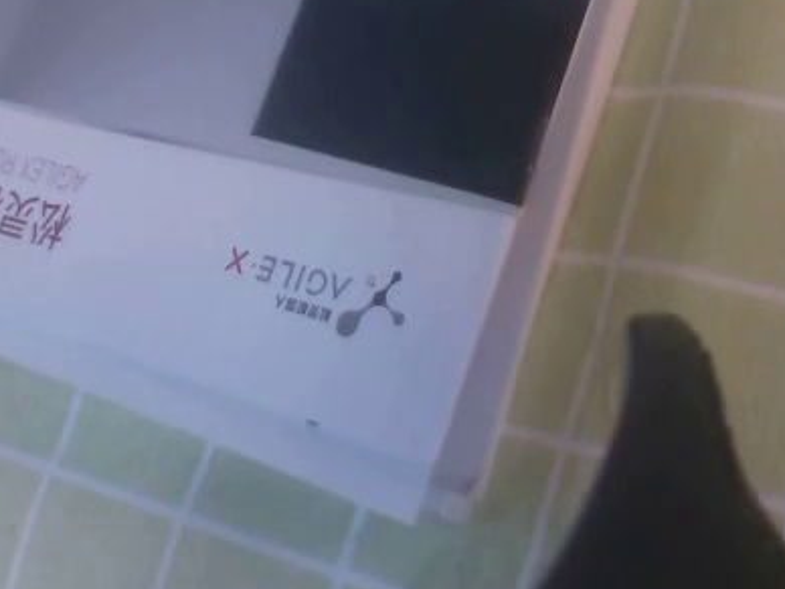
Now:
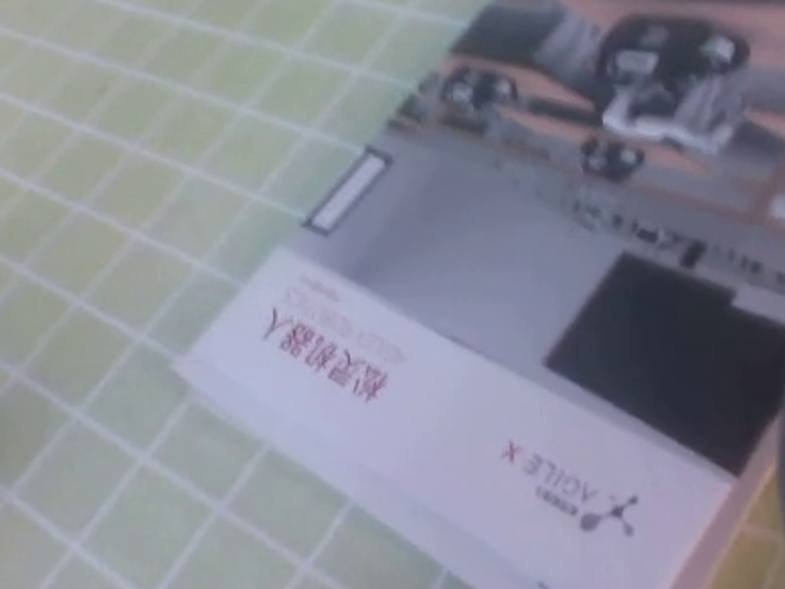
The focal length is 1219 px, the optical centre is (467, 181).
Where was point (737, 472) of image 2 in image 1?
[518, 200]
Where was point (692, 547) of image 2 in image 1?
[483, 315]
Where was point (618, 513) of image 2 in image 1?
[380, 300]
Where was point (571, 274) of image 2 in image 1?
[263, 1]
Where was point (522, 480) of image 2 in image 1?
[258, 293]
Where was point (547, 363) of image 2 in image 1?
[259, 130]
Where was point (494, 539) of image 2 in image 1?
[239, 381]
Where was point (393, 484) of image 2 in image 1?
[105, 347]
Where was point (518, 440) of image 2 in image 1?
[243, 242]
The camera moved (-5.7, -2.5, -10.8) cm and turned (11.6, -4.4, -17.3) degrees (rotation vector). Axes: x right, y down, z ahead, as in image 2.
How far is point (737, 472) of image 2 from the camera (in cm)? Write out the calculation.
Same point in image 1: (518, 200)
Lens distortion: small
Corrected for the turn = (518, 200) rotated by (-11.6, 4.4, 17.3) degrees = (568, 478)
Parallax in x = 568 - 737 = -169 px
Pixels from centre = 568 - 467 = 101 px
Depth = (focal length * move right - pixels from centre * move ahead) / parallax = (1219 * (-5.7) - 101 * (-10.8)) / (-169) = (-6948.3 - (-1090.8)) / (-169) = -5857.5 / (-169) = 34.7 cm
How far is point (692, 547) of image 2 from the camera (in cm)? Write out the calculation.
Same point in image 1: (483, 315)
Lens distortion: small
Corrected for the turn = (483, 315) rotated by (-11.6, 4.4, 17.3) degrees = (498, 584)
Parallax in x = 498 - 692 = -194 px
Pixels from centre = 498 - 467 = 31 px
Depth = (focal length * move right - pixels from centre * move ahead) / parallax = (1219 * (-5.7) - 31 * (-10.8)) / (-194) = (-6948.3 - (-334.8)) / (-194) = -6613.5 / (-194) = 34.1 cm
